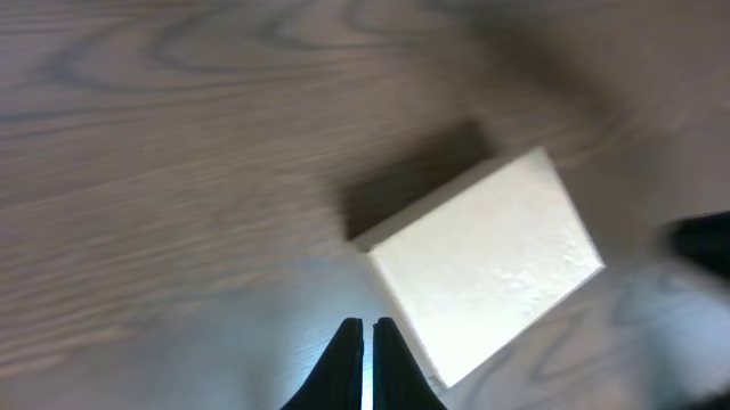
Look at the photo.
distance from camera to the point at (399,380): 6.3 cm
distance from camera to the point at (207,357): 36.1 cm
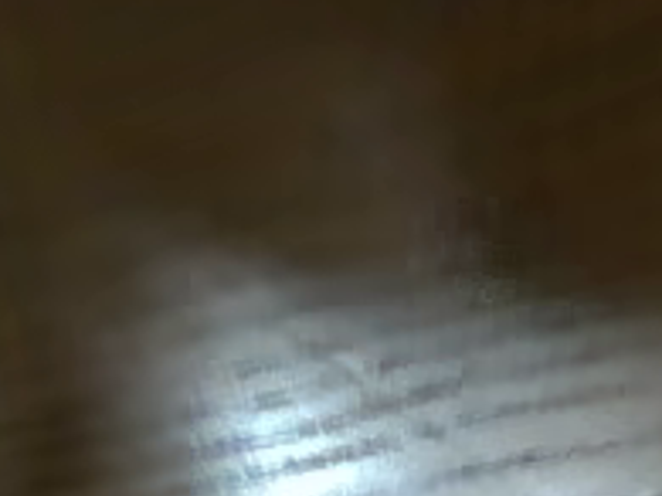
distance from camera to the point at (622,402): 8.6 cm
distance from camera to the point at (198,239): 8.8 cm
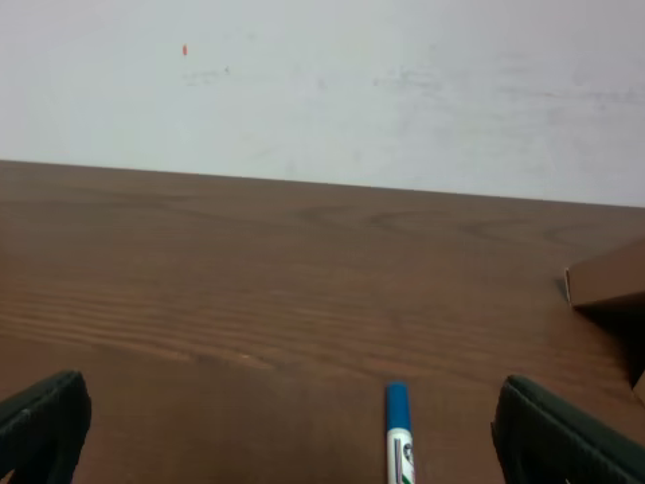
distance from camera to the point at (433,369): 33.8 cm
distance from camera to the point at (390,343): 35.8 cm
